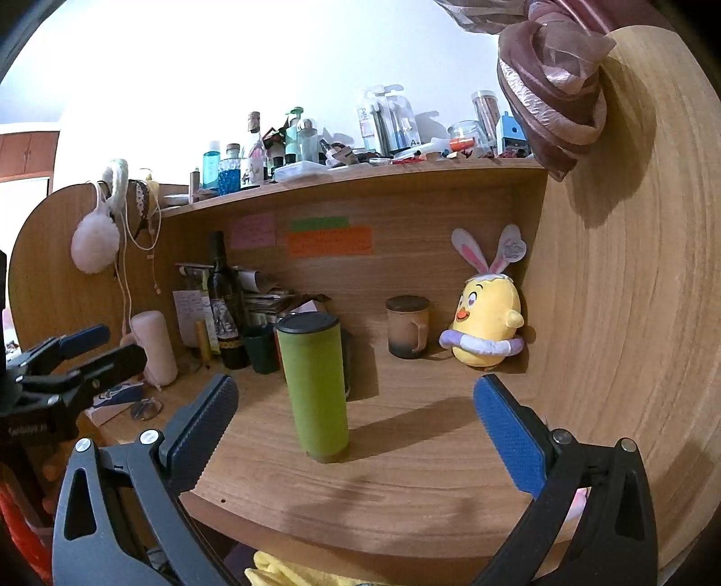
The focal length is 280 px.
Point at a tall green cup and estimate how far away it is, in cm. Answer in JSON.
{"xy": [309, 338], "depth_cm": 25.6}
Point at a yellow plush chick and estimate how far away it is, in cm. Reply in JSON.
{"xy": [489, 306], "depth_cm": 44.4}
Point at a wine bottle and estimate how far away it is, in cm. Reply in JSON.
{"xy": [226, 299], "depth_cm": 52.7}
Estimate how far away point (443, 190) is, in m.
0.541
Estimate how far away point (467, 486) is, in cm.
23.8
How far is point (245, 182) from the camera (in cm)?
45.3
